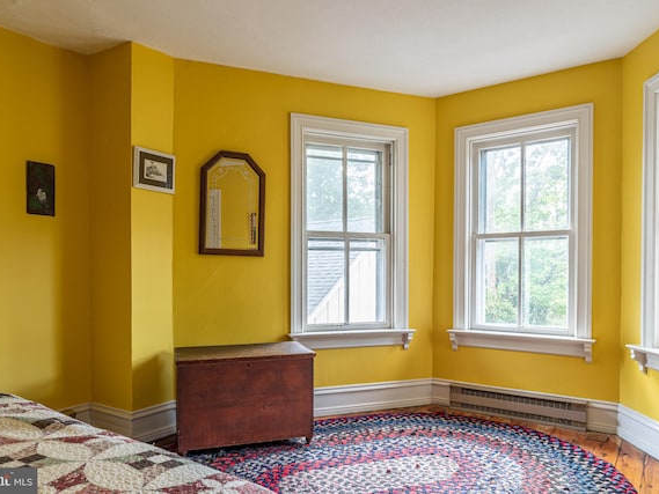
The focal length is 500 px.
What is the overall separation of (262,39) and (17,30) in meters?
1.41

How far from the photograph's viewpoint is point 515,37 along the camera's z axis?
3.01m

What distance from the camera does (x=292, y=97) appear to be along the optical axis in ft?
12.1

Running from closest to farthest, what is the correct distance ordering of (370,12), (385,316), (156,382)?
(370,12), (156,382), (385,316)

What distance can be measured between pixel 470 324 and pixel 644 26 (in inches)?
88.9

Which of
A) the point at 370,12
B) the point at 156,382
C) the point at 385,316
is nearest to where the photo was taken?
the point at 370,12

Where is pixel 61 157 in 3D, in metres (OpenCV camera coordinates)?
(-1.69, -0.56, 3.14)

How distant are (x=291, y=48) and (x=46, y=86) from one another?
153cm

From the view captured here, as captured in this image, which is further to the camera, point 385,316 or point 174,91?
point 385,316

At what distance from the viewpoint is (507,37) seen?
3.01m

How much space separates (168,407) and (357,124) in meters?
2.43

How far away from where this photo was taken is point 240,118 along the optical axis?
3.53m

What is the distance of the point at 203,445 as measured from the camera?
285 centimetres

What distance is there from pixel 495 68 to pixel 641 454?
8.61 ft

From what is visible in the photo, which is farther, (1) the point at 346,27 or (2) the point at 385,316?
(2) the point at 385,316

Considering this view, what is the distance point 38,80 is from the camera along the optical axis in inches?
120

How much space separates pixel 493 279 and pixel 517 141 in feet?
3.46

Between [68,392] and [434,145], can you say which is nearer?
[68,392]

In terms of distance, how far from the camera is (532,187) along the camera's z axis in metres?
3.70

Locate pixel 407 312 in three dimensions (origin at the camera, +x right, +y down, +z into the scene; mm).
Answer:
(617, 525, 3981)

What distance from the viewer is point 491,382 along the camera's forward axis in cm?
379

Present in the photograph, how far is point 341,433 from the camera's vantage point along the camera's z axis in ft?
10.8

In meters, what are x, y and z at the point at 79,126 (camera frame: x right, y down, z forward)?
(-1.62, -0.78, 3.23)
